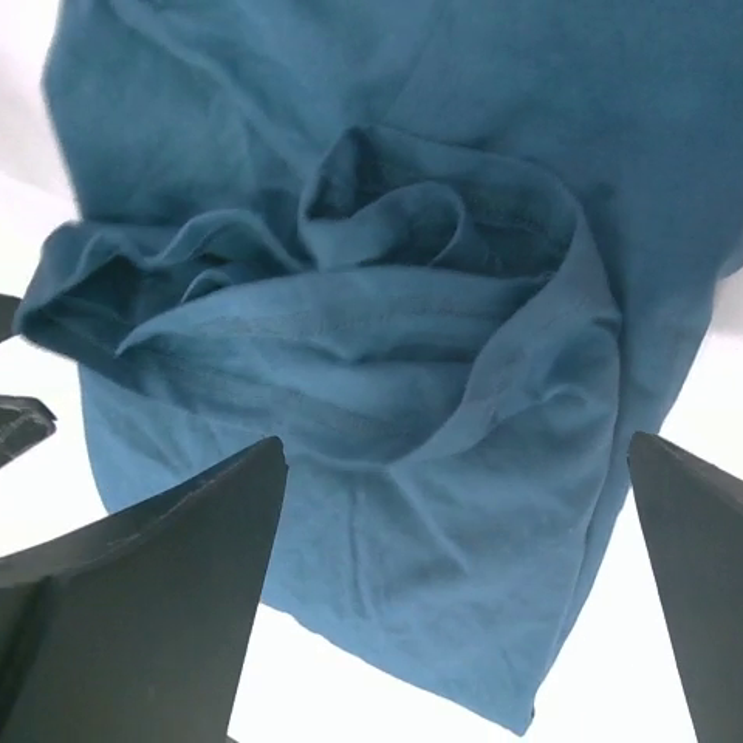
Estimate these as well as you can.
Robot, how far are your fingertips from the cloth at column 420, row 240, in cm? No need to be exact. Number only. 7
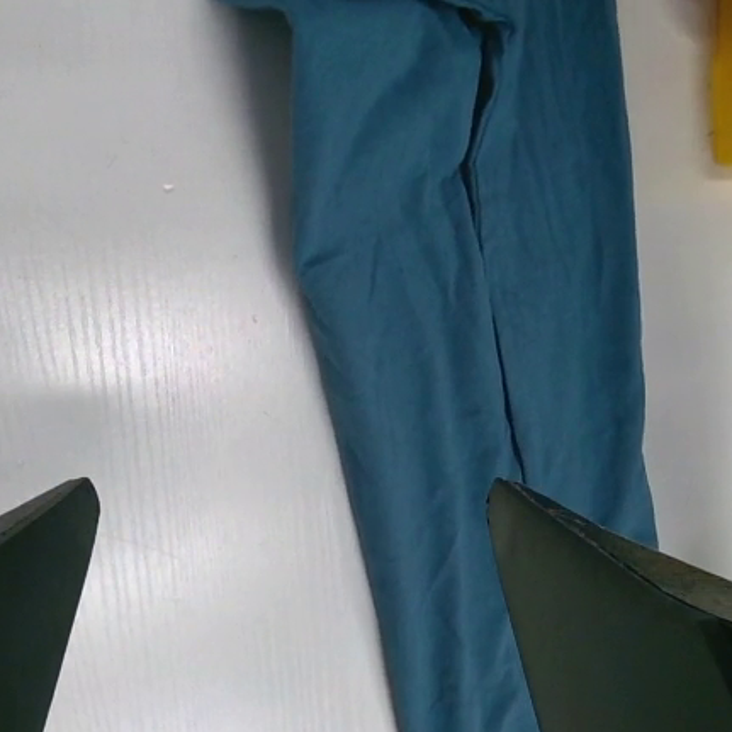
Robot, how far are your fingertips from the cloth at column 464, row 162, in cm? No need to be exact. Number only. 24
